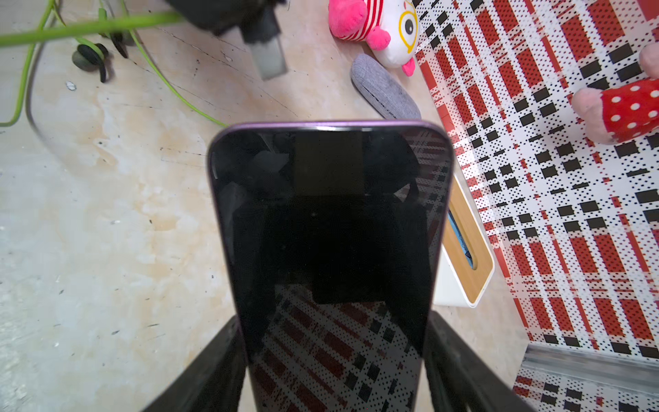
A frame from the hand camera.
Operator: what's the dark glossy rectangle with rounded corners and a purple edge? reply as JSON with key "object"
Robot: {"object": "phone"}
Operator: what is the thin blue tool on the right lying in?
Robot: a white-rimmed tan tray
Operator: Relative to the camera, is the spot at [572, 83] nearer than the spot at [370, 338]?
Robot: no
Operator: What's farther from the viewpoint: the spot at [200, 110] or the phone at pixel [328, 221]?
Robot: the spot at [200, 110]
Operator: Distance of the spot at [71, 13] relative to the phone at pixel [328, 221]?
Robot: 30.6 centimeters
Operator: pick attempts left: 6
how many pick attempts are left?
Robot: There are 6 pick attempts left.
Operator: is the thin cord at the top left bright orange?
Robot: no, it's green
